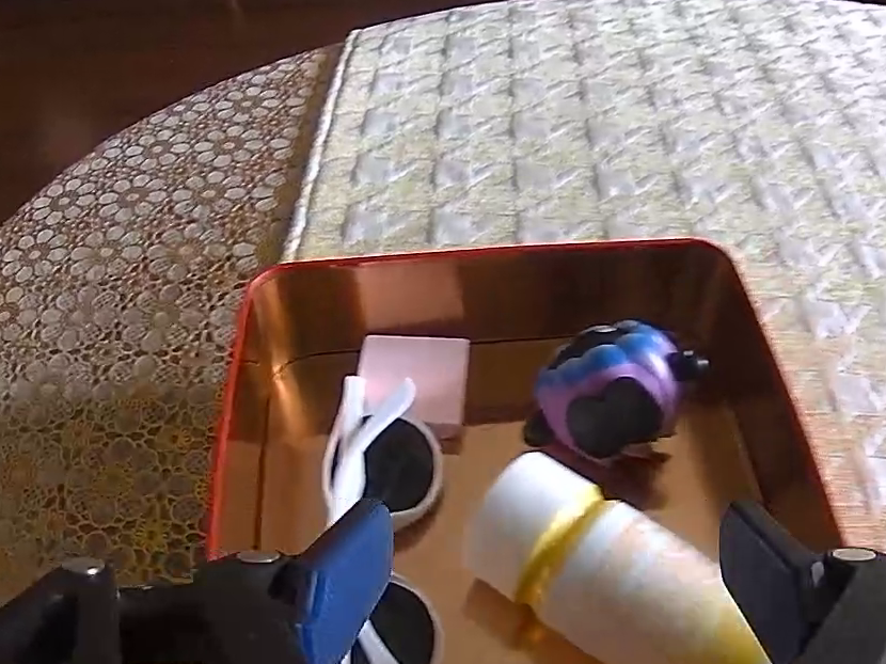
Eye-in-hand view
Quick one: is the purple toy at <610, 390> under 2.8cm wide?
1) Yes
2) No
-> 2
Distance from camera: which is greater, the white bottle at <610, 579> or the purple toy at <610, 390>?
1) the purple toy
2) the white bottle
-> 1
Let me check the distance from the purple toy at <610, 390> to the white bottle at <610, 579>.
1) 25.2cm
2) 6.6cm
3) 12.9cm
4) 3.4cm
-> 2
